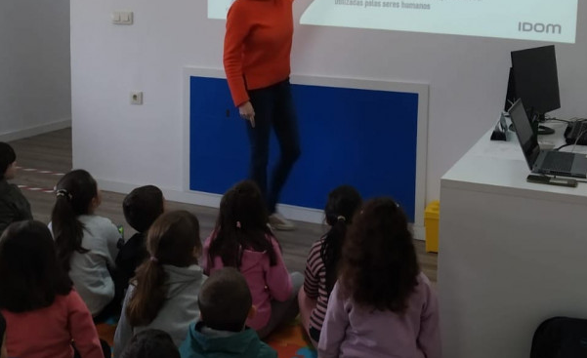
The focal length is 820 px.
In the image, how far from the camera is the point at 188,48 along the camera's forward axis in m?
5.13

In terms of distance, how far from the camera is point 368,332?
2.47m

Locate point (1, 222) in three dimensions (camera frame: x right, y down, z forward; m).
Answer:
(-1.24, 0.19, 3.48)

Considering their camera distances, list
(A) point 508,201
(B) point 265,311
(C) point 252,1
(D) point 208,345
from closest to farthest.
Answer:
(D) point 208,345 < (A) point 508,201 < (B) point 265,311 < (C) point 252,1

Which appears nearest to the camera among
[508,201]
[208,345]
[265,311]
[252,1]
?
[208,345]

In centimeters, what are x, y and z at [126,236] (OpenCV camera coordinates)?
(-94, 32, 462)

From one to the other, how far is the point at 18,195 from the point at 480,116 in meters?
2.41

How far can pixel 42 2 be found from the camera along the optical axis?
7313mm

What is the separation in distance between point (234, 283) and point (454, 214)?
96cm

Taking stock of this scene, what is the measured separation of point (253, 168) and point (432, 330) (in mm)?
2360

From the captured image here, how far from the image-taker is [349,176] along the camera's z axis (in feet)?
15.7

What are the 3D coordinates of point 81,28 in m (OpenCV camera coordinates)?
(-1.42, -1.00, 5.48)

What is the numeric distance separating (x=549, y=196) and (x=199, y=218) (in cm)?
275

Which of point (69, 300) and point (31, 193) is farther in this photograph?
point (31, 193)

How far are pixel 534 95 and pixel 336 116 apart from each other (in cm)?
131

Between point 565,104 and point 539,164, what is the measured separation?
1.35 m

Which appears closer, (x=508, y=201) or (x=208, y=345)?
(x=208, y=345)

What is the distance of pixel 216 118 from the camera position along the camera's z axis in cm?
511

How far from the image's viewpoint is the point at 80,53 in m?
5.52

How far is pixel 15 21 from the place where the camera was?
7038 mm

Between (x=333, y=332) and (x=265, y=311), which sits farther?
(x=265, y=311)

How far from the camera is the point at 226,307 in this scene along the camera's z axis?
214cm

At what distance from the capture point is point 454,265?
2820 millimetres
